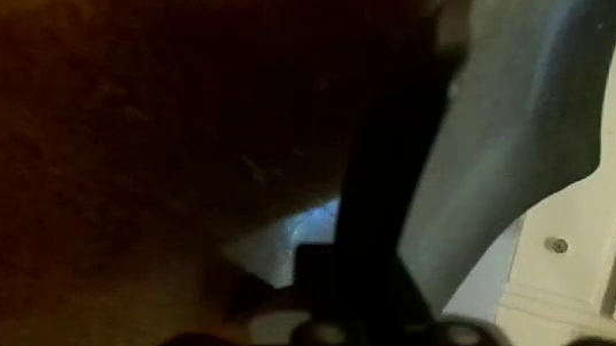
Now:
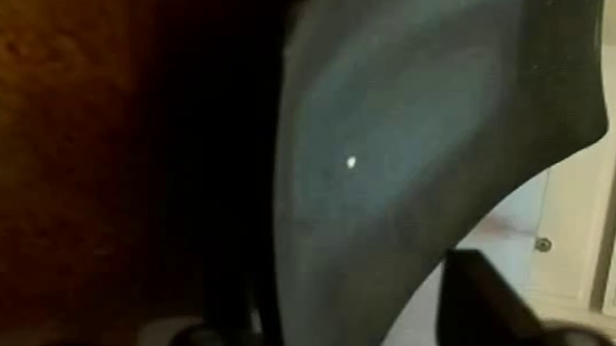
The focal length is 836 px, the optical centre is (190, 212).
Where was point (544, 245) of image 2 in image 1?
[561, 246]
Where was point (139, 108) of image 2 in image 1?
[102, 39]
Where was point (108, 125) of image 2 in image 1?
[69, 52]
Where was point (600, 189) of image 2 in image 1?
out of view
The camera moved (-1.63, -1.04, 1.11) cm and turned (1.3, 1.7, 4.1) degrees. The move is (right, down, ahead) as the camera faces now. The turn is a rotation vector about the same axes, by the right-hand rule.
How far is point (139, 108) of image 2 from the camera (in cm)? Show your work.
Same point in image 1: (102, 39)
Lens distortion: small
Corrected for the turn = (102, 39) rotated by (-1.3, -1.7, -4.1) degrees = (66, 66)
Parallax in x = 66 - 139 = -73 px
Pixels from centre = 66 - 190 = -124 px
Depth = (focal length * move right - pixels from centre * move ahead) / parallax = (836 * (-1.63) - (-124) * 1.11) / (-73) = (-1362.68 - (-137.64)) / (-73) = -1225.04 / (-73) = 16.8 cm
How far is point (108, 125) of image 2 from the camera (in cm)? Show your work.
Same point in image 1: (69, 52)
Lens distortion: small
Corrected for the turn = (69, 52) rotated by (-1.3, -1.7, -4.1) degrees = (34, 81)
Parallax in x = 34 - 108 = -74 px
Pixels from centre = 34 - 190 = -156 px
Depth = (focal length * move right - pixels from centre * move ahead) / parallax = (836 * (-1.63) - (-156) * 1.11) / (-74) = (-1362.68 - (-173.16)) / (-74) = -1189.52 / (-74) = 16.1 cm
